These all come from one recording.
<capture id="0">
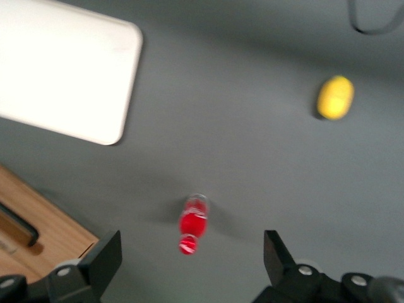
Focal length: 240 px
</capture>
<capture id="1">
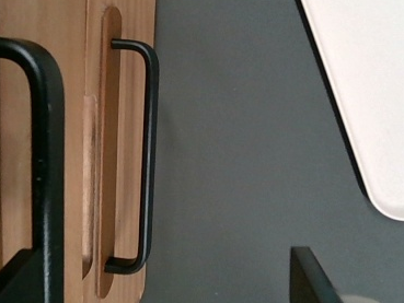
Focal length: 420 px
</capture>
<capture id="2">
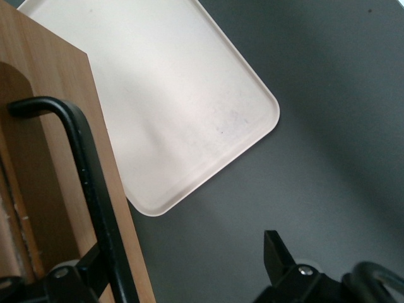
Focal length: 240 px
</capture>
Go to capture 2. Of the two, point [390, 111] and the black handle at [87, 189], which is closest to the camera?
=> black handle at [87, 189]
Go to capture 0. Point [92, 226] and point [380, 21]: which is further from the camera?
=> point [92, 226]
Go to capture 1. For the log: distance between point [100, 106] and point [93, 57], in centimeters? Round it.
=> 3
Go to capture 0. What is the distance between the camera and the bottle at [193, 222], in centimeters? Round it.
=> 46
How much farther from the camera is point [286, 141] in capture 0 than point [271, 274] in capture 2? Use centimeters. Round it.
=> 43
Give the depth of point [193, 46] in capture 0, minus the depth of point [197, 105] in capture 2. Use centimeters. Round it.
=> 15
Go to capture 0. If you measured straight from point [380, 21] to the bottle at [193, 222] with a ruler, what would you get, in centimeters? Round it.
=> 56
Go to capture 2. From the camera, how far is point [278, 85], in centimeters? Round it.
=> 36
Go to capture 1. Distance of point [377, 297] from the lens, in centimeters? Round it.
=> 44
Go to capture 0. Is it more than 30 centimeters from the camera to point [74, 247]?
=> yep
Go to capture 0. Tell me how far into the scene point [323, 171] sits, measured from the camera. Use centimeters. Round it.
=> 56
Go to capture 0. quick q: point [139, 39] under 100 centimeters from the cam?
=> yep
